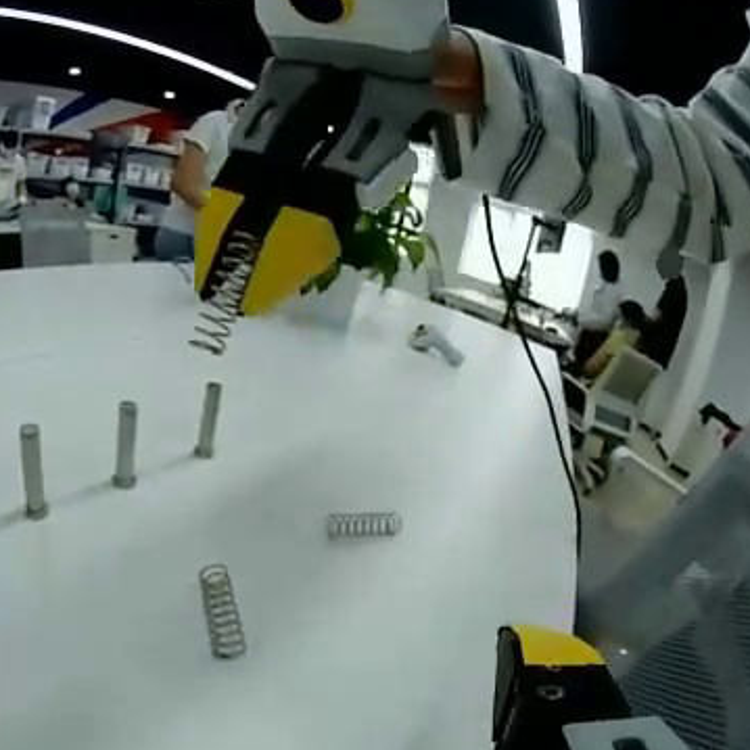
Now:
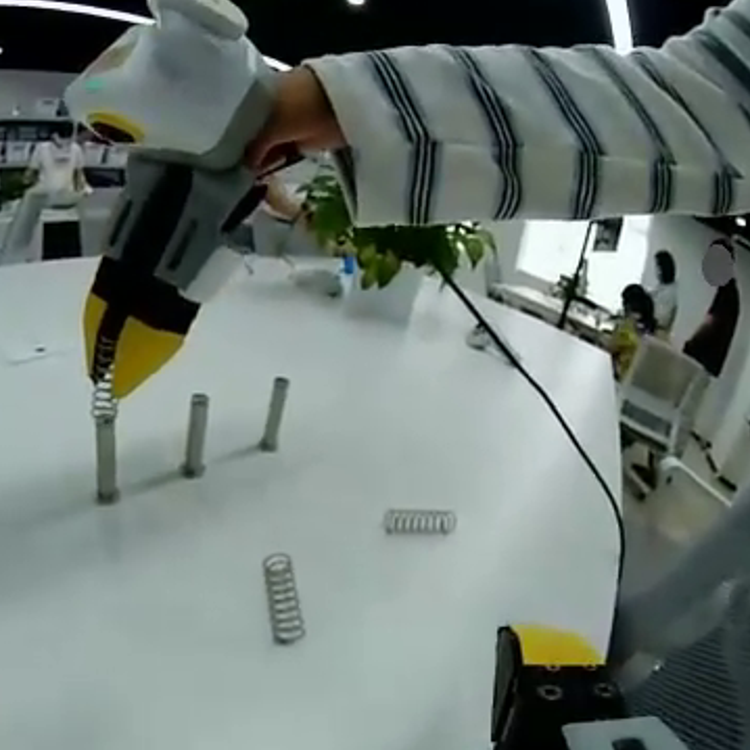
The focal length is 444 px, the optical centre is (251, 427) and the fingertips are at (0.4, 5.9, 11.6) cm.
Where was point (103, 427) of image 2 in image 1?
[28, 441]
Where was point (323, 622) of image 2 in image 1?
[264, 634]
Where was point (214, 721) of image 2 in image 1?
[156, 742]
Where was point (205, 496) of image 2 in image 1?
[138, 506]
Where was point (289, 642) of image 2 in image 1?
[230, 657]
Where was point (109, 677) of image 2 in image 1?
[46, 698]
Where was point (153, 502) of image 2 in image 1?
[84, 514]
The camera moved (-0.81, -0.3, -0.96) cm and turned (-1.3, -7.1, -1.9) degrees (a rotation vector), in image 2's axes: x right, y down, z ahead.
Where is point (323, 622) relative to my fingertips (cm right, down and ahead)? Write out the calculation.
Match in image 1: (264, 634)
Lens distortion: too large to triangulate
Estimated depth ≈ 21.3 cm
Right of the camera ≈ 3.7 cm
Down from the camera ≈ 10.2 cm
From the fingertips = (right, down, depth) − fingertips = (3.7, 10.2, 21.3) − (0.4, 5.9, 11.6) = (3.3, 4.3, 9.7) cm
Between the fingers? no
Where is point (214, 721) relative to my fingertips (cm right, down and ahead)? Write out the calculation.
Match in image 1: (156, 742)
Lens distortion: too large to triangulate
Estimated depth ≈ 15.7 cm
Right of the camera ≈ -1.6 cm
Down from the camera ≈ 12.4 cm
From the fingertips = (right, down, depth) − fingertips = (-1.6, 12.4, 15.7) − (0.4, 5.9, 11.6) = (-2.0, 6.5, 4.1) cm
Between the fingers? no
